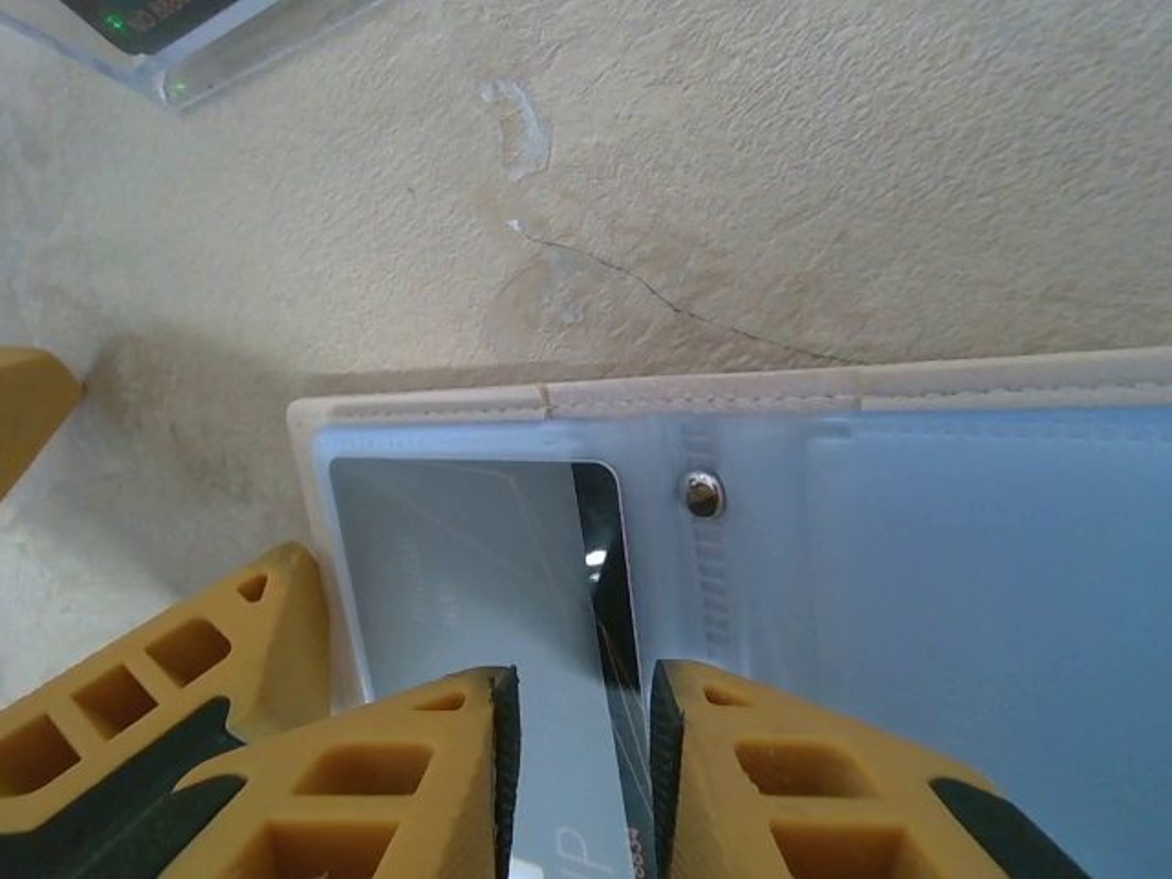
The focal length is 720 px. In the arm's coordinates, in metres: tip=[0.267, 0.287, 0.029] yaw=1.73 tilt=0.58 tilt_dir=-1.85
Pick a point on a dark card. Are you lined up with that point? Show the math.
Dark card: at (612, 550)
Spot straight below the gripper: (644, 640)
Offset right in the image ≈ -0.005 m
Offset up in the image ≈ 0.013 m
Image right, in the arm's axes = (cos(yaw), sin(yaw)) = (cos(1.73), sin(1.73)) = (-0.159, 0.987)
Image up, in the arm's axes = (-sin(yaw), cos(yaw)) = (-0.987, -0.159)
Move = offset right × image right + offset up × image up = -0.005 × (-0.159, 0.987) + 0.013 × (-0.987, -0.159) = (-0.012, -0.007) m
Target = tip + move = (0.267, 0.287) + (-0.012, -0.007) = (0.255, 0.280) m
Length of the move = √((-0.012)² + (-0.007)²) = 0.014 m
Lined up (within 0.02 m)? 0.014 < 0.02, so yes
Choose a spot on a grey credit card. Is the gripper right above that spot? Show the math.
Grey credit card: at (477, 568)
Spot straight below the gripper: (644, 640)
Offset right in the image ≈ -0.031 m
Offset up in the image ≈ 0.004 m
Image right, in the arm's axes = (cos(yaw), sin(yaw)) = (cos(1.73), sin(1.73)) = (-0.159, 0.987)
Image up, in the arm's axes = (-sin(yaw), cos(yaw)) = (-0.987, -0.159)
Move = offset right × image right + offset up × image up = -0.031 × (-0.159, 0.987) + 0.004 × (-0.987, -0.159) = (0.001, -0.031) m
Target = tip + move = (0.267, 0.287) + (0.001, -0.031) = (0.268, 0.256) m
Length of the move = √(0.001² + (-0.031)²) = 0.031 m
Lined up (within 0.02 m)? 0.031 ≥ 0.02, so no
